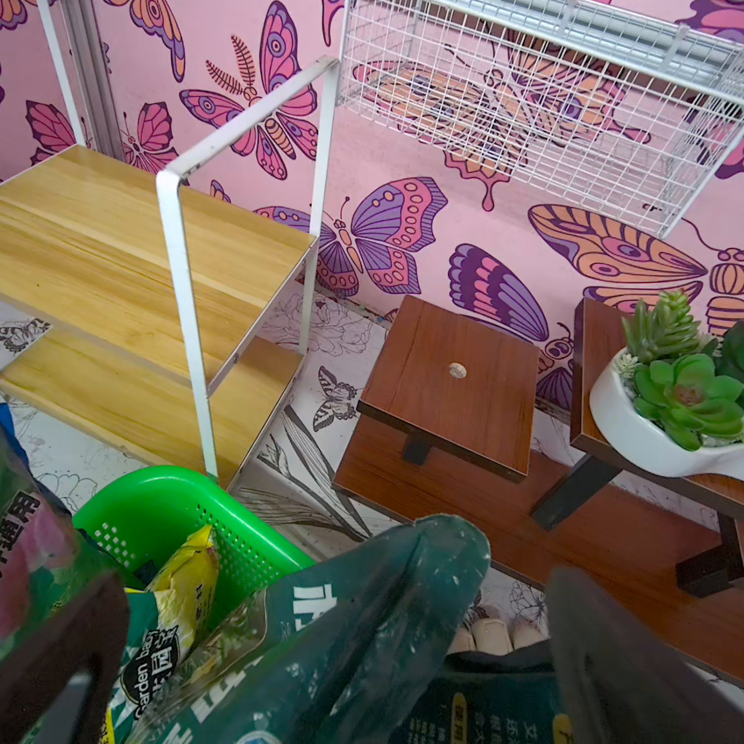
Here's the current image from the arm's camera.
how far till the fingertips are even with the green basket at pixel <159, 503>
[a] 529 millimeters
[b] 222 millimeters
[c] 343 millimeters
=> [b] 222 millimeters
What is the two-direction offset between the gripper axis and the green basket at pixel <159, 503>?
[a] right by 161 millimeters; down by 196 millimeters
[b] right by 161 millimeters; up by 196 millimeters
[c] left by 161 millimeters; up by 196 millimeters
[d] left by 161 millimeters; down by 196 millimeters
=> [d] left by 161 millimeters; down by 196 millimeters
